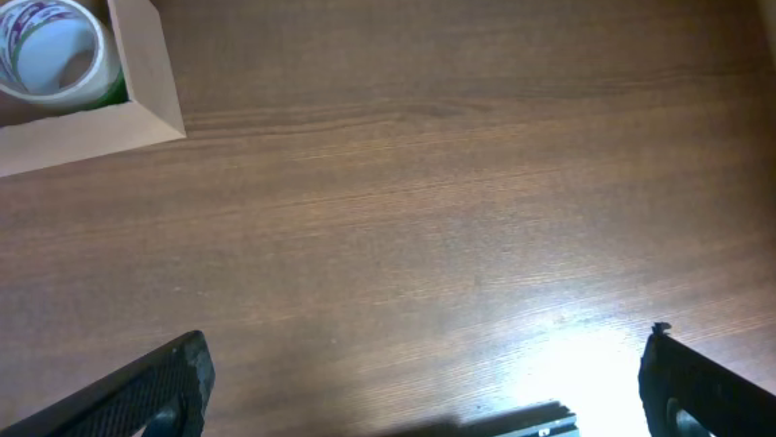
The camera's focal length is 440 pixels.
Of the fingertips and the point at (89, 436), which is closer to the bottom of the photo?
The point at (89, 436) is closer to the bottom edge than the fingertips.

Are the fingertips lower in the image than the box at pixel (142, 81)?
Yes.

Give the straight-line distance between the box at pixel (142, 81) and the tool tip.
The straight-line distance between the gripper tips and the box at pixel (142, 81) is 14.5 inches.

